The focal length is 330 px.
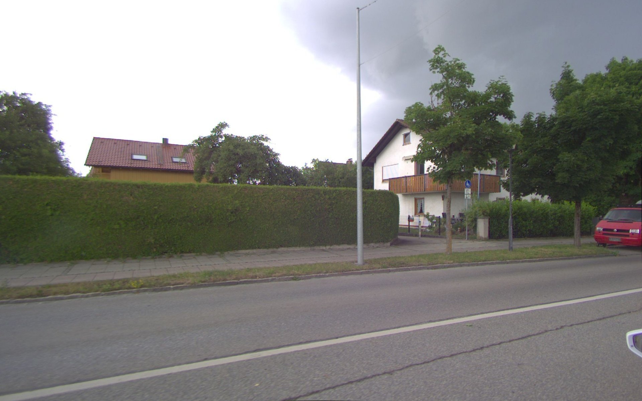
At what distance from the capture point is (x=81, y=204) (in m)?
8.24

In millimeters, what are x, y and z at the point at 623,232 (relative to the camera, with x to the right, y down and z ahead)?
(13312, 1265, 14633)

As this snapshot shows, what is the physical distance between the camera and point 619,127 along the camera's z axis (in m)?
11.8

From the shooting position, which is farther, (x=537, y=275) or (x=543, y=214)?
(x=543, y=214)

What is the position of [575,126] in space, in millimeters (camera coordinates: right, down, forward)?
(9047, -2625, 11809)

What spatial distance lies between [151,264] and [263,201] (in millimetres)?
3671

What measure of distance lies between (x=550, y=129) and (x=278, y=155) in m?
12.1

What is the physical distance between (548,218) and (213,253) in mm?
19453

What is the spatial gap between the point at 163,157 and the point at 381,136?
19.6m

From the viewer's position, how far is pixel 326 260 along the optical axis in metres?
9.59

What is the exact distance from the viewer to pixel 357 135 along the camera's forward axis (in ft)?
30.6

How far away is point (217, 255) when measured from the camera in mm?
9854

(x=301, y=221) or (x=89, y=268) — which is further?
(x=301, y=221)

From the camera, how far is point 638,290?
6.35 metres

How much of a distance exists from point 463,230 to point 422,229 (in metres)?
2.68

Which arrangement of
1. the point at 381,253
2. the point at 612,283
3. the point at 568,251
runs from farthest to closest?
1. the point at 568,251
2. the point at 381,253
3. the point at 612,283

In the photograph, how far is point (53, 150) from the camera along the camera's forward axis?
12208 millimetres

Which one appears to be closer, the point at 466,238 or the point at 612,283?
the point at 612,283

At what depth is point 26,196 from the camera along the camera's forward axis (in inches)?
306

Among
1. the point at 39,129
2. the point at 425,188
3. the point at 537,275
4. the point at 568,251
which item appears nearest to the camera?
the point at 537,275

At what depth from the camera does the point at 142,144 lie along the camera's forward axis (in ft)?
103

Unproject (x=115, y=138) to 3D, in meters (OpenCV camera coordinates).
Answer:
(-19.55, -5.84, 30.97)

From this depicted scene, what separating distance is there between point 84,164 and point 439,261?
27641 millimetres
